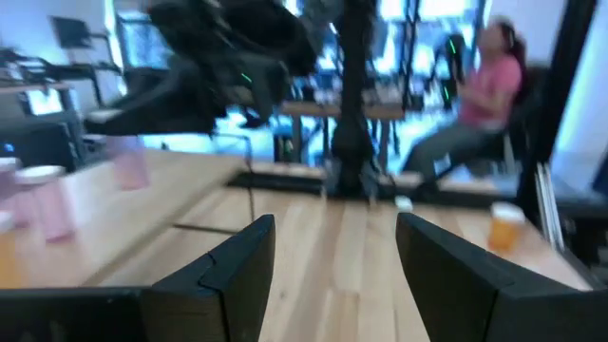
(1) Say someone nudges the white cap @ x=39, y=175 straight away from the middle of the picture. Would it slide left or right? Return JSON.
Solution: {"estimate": "left"}
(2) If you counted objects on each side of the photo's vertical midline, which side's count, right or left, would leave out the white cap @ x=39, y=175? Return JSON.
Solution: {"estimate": "right"}
